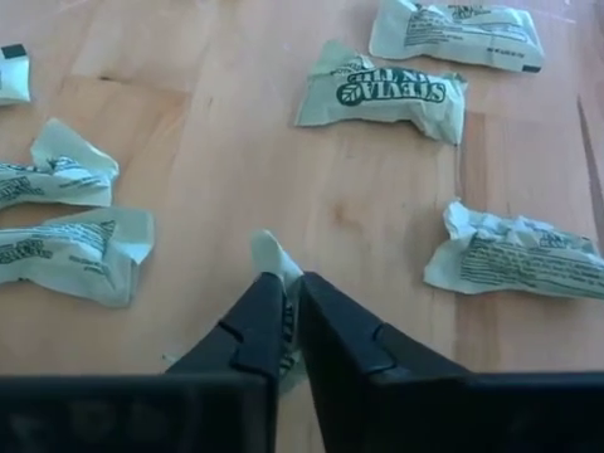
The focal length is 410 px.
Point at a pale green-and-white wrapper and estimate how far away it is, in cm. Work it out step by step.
Pixel: (357, 89)
Endpoints: (307, 81), (463, 101)
Apparent span = √((463 - 307)² + (101 - 81)²) = 157 px
Physical span ≈ 4.9 cm
Distance from the camera = focal length × physical span / apparent span = 410 × 4.9 / 157 = 12.8 cm
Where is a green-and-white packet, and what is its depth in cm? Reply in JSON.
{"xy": [503, 253], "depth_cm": 10.9}
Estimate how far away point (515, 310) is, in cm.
11.2
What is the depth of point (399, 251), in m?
0.118
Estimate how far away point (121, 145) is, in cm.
12.7
